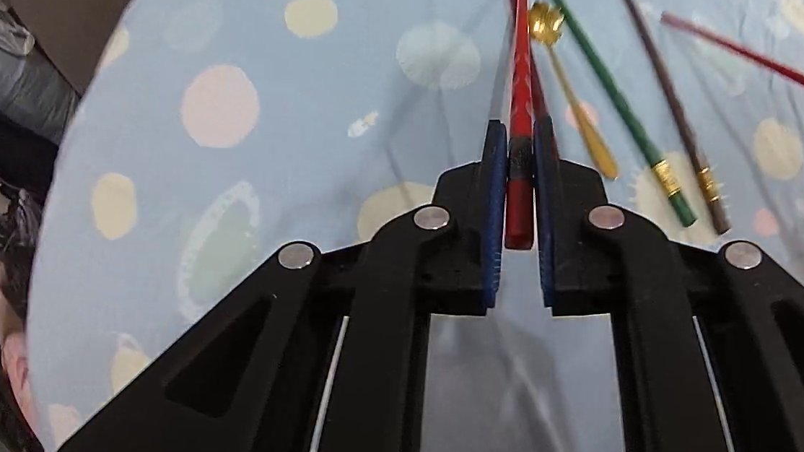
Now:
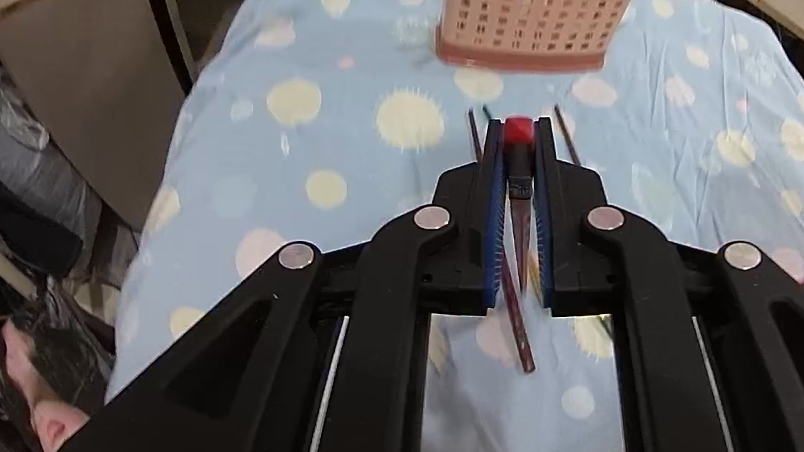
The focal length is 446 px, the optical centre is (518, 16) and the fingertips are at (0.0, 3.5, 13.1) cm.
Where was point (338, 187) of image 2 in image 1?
[326, 13]
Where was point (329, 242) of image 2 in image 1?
[312, 89]
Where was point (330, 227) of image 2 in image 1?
[314, 60]
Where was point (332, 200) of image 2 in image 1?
[317, 28]
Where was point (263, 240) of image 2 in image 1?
[223, 78]
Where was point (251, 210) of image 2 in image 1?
[214, 42]
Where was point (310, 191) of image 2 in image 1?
[291, 19]
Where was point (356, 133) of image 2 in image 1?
out of view
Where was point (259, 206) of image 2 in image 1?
[225, 38]
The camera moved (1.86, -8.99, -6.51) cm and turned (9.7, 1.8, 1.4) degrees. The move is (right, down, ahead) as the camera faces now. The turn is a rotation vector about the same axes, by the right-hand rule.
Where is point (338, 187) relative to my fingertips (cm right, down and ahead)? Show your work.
Match in image 1: (326, 13)
Lens distortion: too large to triangulate
Depth by eye ≈ 30.7 cm
Right of the camera ≈ -14.0 cm
Down from the camera ≈ 13.3 cm
Offset = (right, down, depth) - fingertips = (-14.0, 13.3, 30.7) - (0.0, 3.5, 13.1) = (-14.0, 9.8, 17.6) cm
Between the fingers? no
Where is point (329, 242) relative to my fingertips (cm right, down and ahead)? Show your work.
Match in image 1: (312, 89)
Lens distortion: too large to triangulate
Depth by eye ≈ 27.0 cm
Right of the camera ≈ -13.7 cm
Down from the camera ≈ 16.3 cm
Offset = (right, down, depth) - fingertips = (-13.7, 16.3, 27.0) - (0.0, 3.5, 13.1) = (-13.7, 12.8, 13.9) cm
Between the fingers? no
